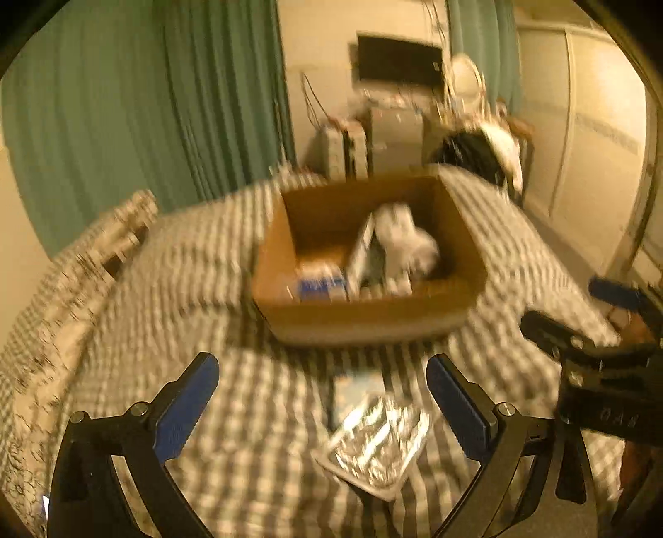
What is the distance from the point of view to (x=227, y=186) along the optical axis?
77.07 inches

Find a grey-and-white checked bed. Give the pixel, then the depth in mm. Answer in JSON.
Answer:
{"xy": [207, 290], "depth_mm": 293}

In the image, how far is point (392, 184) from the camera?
30.4 centimetres

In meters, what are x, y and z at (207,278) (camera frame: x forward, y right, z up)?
(0.306, -0.147, 0.006)

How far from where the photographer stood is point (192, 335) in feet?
0.843

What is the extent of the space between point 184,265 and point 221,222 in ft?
0.305

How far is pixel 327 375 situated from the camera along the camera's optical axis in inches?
10.32

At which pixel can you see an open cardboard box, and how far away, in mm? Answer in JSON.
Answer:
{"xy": [373, 319], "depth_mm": 217}

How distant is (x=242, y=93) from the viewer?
1.474 meters

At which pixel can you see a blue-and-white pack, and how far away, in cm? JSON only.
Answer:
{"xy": [321, 286], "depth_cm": 24.8}

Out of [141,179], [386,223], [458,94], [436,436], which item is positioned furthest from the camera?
[458,94]

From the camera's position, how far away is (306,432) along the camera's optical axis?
0.178 m

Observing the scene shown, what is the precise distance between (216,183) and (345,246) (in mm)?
1965

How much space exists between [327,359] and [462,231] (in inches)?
7.92

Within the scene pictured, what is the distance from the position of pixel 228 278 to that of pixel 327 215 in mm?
157

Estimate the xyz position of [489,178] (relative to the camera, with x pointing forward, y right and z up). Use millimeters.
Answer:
(900, 757, 474)

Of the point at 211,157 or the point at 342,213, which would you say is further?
the point at 211,157

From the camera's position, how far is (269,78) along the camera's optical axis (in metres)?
1.446

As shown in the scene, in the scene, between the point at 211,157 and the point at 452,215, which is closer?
the point at 452,215

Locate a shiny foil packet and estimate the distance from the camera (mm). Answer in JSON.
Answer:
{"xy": [377, 443], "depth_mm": 163}

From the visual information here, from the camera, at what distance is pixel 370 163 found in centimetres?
159.3
